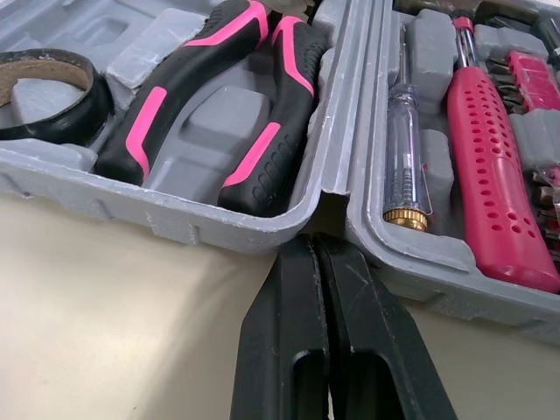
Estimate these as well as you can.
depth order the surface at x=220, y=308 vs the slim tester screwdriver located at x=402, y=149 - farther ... The slim tester screwdriver located at x=402, y=149
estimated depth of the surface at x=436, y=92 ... 136 millimeters
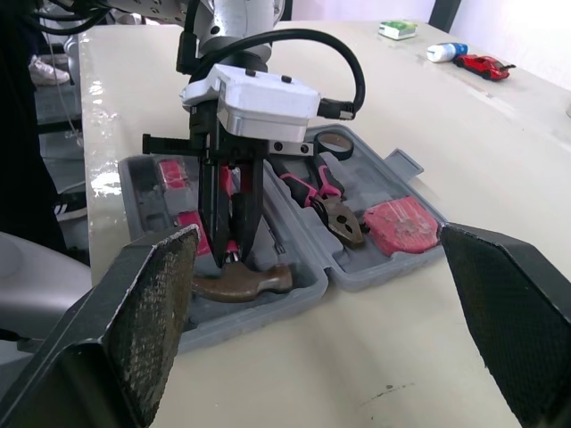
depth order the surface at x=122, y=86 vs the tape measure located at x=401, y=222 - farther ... The surface at x=122, y=86
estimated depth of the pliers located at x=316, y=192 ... 309 millimeters
